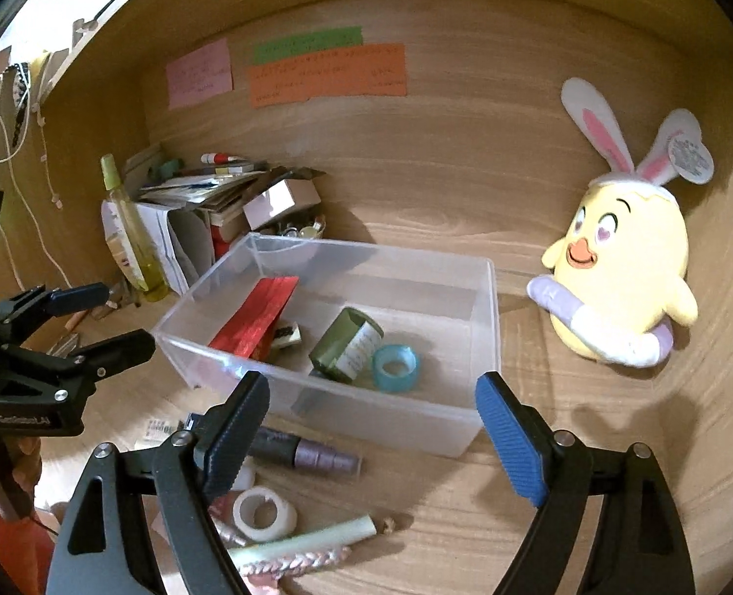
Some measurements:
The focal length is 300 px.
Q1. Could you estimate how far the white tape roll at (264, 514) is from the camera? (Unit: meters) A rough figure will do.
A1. 0.16

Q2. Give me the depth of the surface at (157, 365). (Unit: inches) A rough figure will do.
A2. 11

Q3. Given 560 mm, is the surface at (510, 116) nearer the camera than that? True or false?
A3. true

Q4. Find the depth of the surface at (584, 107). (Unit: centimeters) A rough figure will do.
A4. 19

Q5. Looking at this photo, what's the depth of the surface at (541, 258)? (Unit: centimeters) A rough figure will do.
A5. 33

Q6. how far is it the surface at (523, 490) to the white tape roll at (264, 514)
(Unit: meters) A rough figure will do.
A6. 0.18

